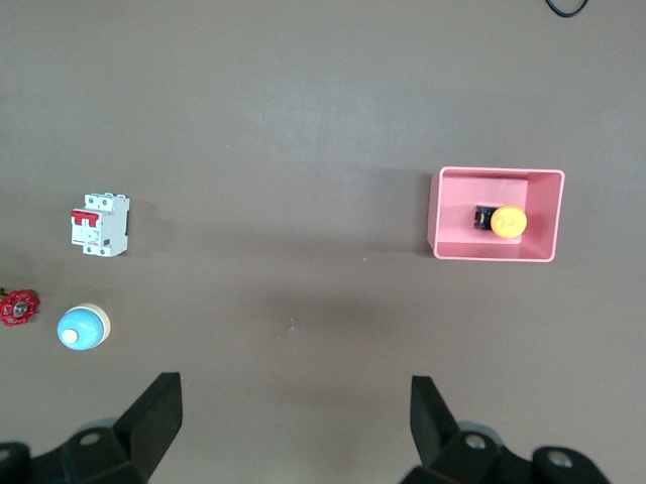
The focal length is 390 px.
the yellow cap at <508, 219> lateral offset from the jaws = right by 0.221 meters
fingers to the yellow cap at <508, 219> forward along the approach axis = 0.284 meters
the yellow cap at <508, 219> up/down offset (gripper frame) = up by 0.055 meters
